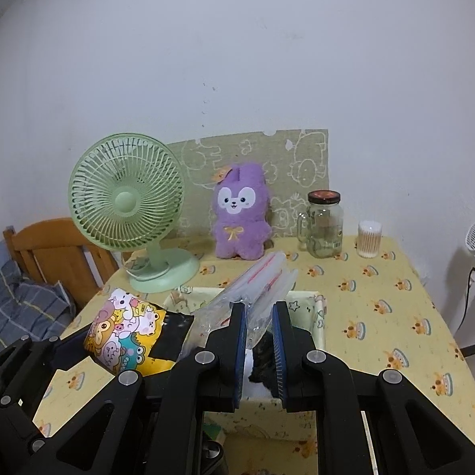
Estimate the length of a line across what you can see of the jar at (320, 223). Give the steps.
Real size ≈ 10.2 cm
Endpoints: (297, 223), (342, 224)
Size in pixels = √((342 - 297)² + (224 - 223)²) = 45 px
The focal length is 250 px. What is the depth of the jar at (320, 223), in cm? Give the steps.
Distance = focal length × real size / size in pixels = 250 × 10.2 / 45 = 56.7 cm
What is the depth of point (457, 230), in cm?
58.2
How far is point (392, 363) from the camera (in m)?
0.273
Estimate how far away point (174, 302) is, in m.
0.306
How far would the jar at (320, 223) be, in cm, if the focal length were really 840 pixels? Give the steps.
Distance = focal length × real size / size in pixels = 840 × 10.2 / 45 = 190.4 cm
